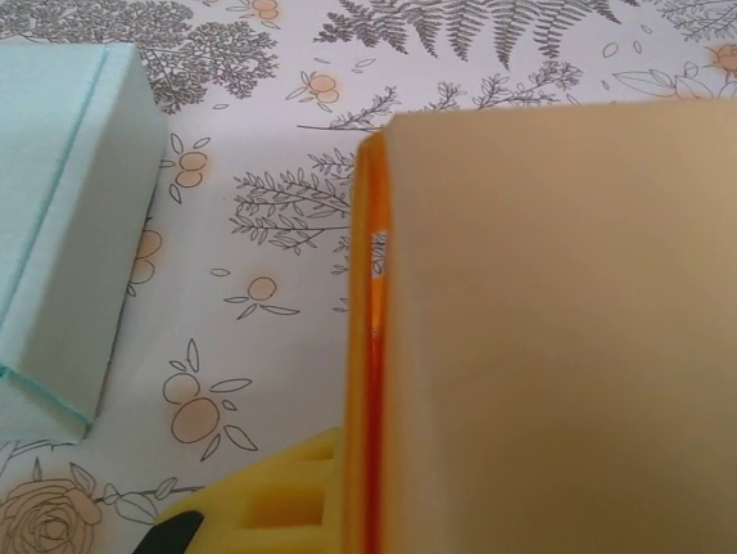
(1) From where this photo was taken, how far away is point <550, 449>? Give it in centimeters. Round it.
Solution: 6 cm
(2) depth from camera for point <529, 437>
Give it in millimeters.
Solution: 59 mm
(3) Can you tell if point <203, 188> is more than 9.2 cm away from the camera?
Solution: yes
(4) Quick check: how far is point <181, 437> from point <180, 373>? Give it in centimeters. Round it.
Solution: 2 cm
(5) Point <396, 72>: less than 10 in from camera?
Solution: yes
